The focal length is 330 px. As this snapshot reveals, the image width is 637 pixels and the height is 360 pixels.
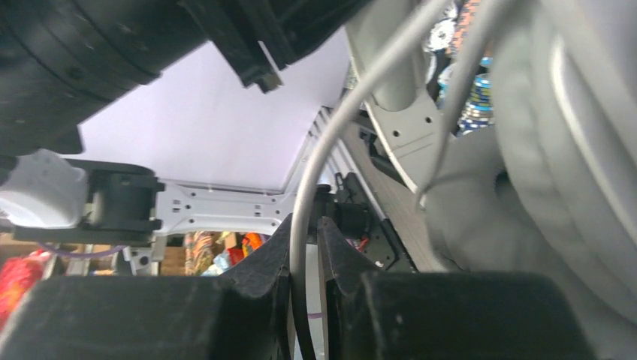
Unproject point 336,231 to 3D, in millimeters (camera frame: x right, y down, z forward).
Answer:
(8, 17, 119)

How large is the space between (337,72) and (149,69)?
2.053 feet

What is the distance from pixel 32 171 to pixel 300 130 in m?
0.57

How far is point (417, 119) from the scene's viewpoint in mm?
186

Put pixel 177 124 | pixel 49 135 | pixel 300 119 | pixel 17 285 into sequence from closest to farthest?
pixel 49 135
pixel 177 124
pixel 300 119
pixel 17 285

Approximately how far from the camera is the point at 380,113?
18.9 centimetres

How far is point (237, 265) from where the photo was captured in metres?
0.09

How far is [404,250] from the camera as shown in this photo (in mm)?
497

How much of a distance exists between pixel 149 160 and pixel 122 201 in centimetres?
37.8

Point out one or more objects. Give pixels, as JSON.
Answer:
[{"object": "ear cup", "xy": [555, 150]}]

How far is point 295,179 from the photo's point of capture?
0.84 m

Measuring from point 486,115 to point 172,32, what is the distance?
31.2 cm

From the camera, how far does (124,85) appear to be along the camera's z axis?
0.443ft

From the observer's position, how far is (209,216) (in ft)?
1.44

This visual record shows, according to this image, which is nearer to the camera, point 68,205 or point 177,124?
point 68,205

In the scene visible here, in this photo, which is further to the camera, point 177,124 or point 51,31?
point 177,124

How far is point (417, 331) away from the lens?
1.22 inches

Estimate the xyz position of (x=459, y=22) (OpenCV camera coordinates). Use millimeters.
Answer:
(165, -184, 367)
